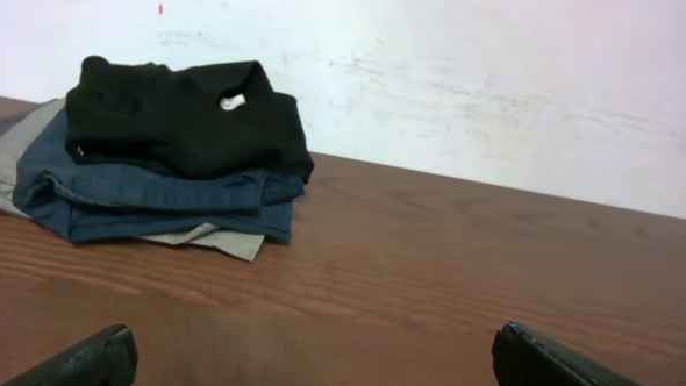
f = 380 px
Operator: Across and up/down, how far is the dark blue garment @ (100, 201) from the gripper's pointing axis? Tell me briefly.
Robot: You'd move 177 millimeters left and 58 millimeters down.
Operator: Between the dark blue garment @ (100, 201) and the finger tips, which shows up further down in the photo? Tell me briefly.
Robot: In the photo, the finger tips appear further down.
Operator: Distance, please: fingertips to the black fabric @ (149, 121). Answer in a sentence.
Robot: Right now, the black fabric @ (149, 121) is 319 millimeters from the gripper tips.
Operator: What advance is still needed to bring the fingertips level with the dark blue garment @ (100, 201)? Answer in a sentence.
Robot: The approach depth from the fingertips to the dark blue garment @ (100, 201) is about 209 millimeters.
